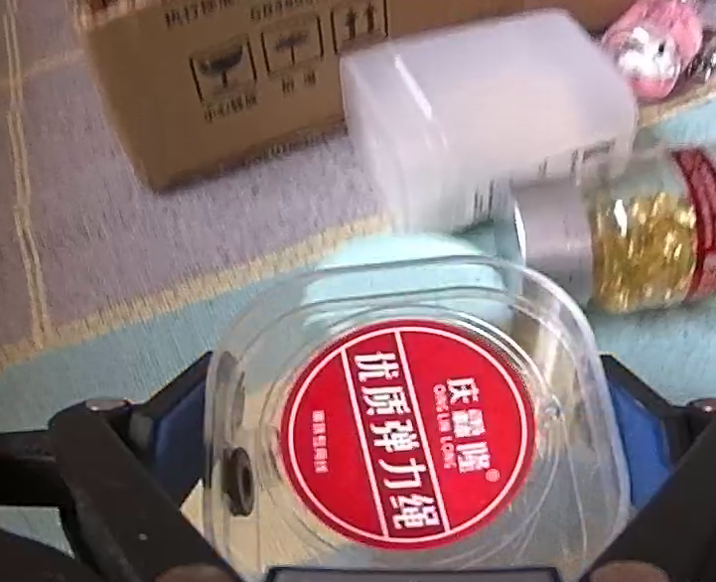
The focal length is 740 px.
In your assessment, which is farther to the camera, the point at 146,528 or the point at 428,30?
the point at 428,30

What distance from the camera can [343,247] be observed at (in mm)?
232

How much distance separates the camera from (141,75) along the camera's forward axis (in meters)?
0.213

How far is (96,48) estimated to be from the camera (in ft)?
0.654

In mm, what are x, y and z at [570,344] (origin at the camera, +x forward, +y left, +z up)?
(120, -35, -9)

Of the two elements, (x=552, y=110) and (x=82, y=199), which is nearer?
(x=552, y=110)

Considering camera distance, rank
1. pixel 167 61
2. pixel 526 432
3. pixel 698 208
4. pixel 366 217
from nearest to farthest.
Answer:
pixel 526 432 < pixel 698 208 < pixel 167 61 < pixel 366 217

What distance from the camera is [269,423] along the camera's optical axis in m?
0.117

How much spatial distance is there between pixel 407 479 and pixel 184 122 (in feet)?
0.534

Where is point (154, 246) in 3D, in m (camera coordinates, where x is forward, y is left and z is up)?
(0.247, 0.070, 0.014)

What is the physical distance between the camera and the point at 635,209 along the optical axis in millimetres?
189

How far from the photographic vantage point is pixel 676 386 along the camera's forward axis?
0.202m

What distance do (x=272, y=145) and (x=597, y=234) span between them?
0.122 metres

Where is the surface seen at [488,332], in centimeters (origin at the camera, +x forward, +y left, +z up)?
(12.2, -2.1, -0.7)

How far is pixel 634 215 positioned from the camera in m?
0.189

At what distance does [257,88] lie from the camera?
0.780 feet

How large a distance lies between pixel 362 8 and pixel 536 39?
0.195 feet

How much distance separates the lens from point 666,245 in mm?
189

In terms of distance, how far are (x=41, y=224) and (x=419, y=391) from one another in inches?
7.49

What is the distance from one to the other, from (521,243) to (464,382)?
0.087m

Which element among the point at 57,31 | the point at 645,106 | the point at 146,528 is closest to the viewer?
the point at 146,528

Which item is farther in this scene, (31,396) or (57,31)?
(57,31)
